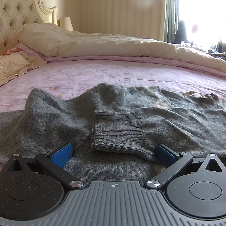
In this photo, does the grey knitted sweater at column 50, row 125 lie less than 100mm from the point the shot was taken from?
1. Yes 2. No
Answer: 2
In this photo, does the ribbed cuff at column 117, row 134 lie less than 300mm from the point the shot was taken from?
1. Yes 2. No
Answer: 1
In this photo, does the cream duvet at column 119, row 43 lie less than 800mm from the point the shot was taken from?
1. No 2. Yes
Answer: 2
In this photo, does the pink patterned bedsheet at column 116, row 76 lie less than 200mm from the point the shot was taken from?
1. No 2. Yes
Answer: 1
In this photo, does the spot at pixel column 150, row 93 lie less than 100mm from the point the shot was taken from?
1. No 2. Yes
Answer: 1
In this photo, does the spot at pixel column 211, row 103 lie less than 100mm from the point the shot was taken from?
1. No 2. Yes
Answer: 1
